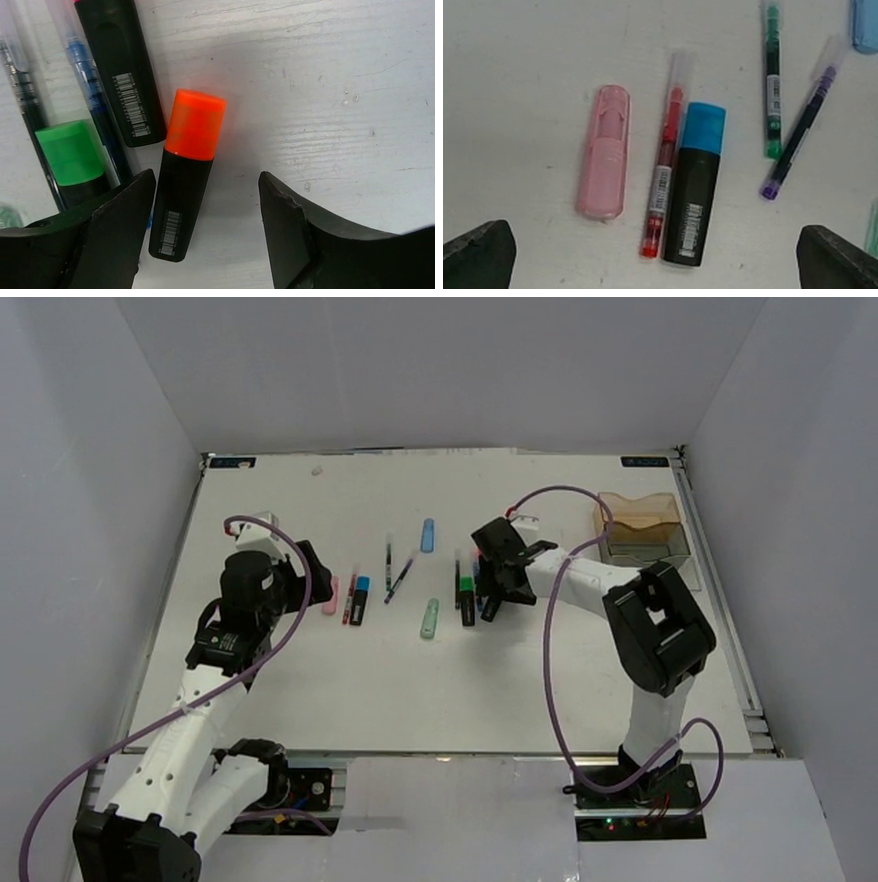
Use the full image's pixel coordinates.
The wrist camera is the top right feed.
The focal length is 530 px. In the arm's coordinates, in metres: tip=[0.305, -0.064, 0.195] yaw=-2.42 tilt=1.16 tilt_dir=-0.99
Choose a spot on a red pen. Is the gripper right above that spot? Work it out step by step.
Red pen: pixel (663, 172)
Going straight down, the gripper lands at: (577, 276)
Error right in the picture ~ 0.050 m
Error up in the picture ~ 0.066 m
Picture right, in the arm's axes = (cos(yaw), sin(yaw)) = (cos(-2.42), sin(-2.42)) = (-0.751, -0.661)
Picture up, in the arm's axes = (-sin(yaw), cos(yaw)) = (0.661, -0.751)
Move = error right * picture right + error up * picture up = 0.050 * (-0.751, -0.661) + 0.066 * (0.661, -0.751) = (0.006, -0.083) m
Goal = tip + move = (0.305, -0.064) + (0.006, -0.083) = (0.311, -0.147) m
Length of the move = sqrt(0.006**2 + (-0.083)**2) = 0.083 m
Lined up (within 0.02 m)? 0.083 >= 0.02, so no
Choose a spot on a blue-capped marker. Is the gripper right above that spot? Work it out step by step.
Blue-capped marker: pixel (691, 182)
Going straight down, the gripper lands at: (577, 276)
Error right in the picture ~ 0.066 m
Error up in the picture ~ 0.058 m
Picture right, in the arm's axes = (cos(yaw), sin(yaw)) = (cos(-2.42), sin(-2.42)) = (-0.751, -0.661)
Picture up, in the arm's axes = (-sin(yaw), cos(yaw)) = (0.661, -0.751)
Move = error right * picture right + error up * picture up = 0.066 * (-0.751, -0.661) + 0.058 * (0.661, -0.751) = (-0.011, -0.087) m
Goal = tip + move = (0.305, -0.064) + (-0.011, -0.087) = (0.294, -0.151) m
Length of the move = sqrt((-0.011)**2 + (-0.087)**2) = 0.088 m
Lined up (within 0.02 m)? 0.088 >= 0.02, so no
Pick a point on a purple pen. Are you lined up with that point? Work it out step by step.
Purple pen: pixel (799, 127)
Going straight down, the gripper lands at: (577, 276)
Error right in the picture ~ 0.148 m
Error up in the picture ~ 0.106 m
Picture right, in the arm's axes = (cos(yaw), sin(yaw)) = (cos(-2.42), sin(-2.42)) = (-0.751, -0.661)
Picture up, in the arm's axes = (-sin(yaw), cos(yaw)) = (0.661, -0.751)
Move = error right * picture right + error up * picture up = 0.148 * (-0.751, -0.661) + 0.106 * (0.661, -0.751) = (-0.041, -0.177) m
Goal = tip + move = (0.305, -0.064) + (-0.041, -0.177) = (0.264, -0.241) m
Length of the move = sqrt((-0.041)**2 + (-0.177)**2) = 0.182 m
Lined up (within 0.02 m)? 0.182 >= 0.02, so no
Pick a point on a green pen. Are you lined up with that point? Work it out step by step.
Green pen: pixel (771, 80)
Going straight down, the gripper lands at: (577, 276)
Error right in the picture ~ 0.126 m
Error up in the picture ~ 0.137 m
Picture right, in the arm's axes = (cos(yaw), sin(yaw)) = (cos(-2.42), sin(-2.42)) = (-0.751, -0.661)
Picture up, in the arm's axes = (-sin(yaw), cos(yaw)) = (0.661, -0.751)
Move = error right * picture right + error up * picture up = 0.126 * (-0.751, -0.661) + 0.137 * (0.661, -0.751) = (-0.004, -0.186) m
Goal = tip + move = (0.305, -0.064) + (-0.004, -0.186) = (0.301, -0.250) m
Length of the move = sqrt((-0.004)**2 + (-0.186)**2) = 0.186 m
Lined up (within 0.02 m)? 0.186 >= 0.02, so no
